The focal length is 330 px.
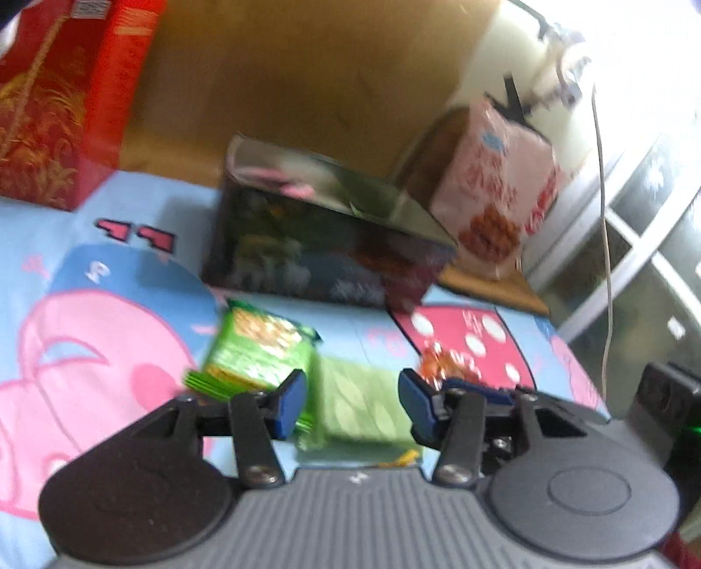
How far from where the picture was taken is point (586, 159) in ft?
1.718

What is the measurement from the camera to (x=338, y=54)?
0.280m

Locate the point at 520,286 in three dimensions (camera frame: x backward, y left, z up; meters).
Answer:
(-0.542, -0.294, 0.025)

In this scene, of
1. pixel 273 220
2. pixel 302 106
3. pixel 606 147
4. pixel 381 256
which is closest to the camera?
pixel 273 220

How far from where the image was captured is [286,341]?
7.54 inches

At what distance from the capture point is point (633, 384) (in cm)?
43.7

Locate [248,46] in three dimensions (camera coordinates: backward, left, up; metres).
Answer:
(-0.247, 0.114, 0.263)

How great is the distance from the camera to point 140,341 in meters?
0.158

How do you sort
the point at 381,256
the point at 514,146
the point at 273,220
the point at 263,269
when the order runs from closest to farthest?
the point at 273,220 < the point at 263,269 < the point at 381,256 < the point at 514,146

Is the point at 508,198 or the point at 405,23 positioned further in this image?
the point at 508,198

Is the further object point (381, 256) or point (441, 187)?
point (441, 187)

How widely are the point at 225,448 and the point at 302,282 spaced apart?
0.444 feet

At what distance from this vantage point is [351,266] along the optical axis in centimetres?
24.5

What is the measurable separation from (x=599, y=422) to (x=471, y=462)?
179 millimetres

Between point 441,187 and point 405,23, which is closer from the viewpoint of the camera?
point 405,23

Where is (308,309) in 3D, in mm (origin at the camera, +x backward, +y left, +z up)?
(-251, 39, -7)

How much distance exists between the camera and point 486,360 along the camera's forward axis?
0.319 m

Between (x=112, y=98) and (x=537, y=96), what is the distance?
1.772 ft

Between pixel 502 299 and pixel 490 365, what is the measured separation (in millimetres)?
167

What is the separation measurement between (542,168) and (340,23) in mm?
342

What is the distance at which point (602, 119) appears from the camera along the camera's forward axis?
0.455 m

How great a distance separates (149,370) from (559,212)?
2.441 ft

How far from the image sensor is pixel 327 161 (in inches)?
11.96
